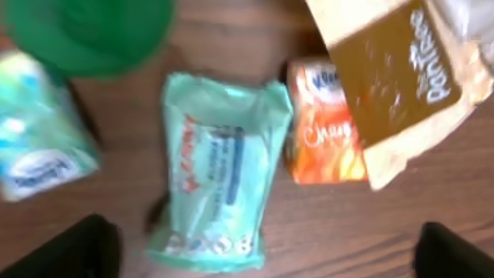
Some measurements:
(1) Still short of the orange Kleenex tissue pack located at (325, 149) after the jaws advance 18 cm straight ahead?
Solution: No.
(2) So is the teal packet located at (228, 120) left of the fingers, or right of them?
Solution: left
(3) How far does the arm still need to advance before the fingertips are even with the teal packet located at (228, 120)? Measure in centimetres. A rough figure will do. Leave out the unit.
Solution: 14
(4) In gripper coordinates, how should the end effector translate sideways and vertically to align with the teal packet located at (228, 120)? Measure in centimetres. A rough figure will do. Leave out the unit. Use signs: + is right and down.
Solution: [-2, 5]
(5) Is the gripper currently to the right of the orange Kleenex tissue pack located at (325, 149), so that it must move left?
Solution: No.
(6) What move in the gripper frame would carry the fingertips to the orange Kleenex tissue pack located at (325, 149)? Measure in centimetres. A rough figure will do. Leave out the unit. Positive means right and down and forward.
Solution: [4, 7, 14]
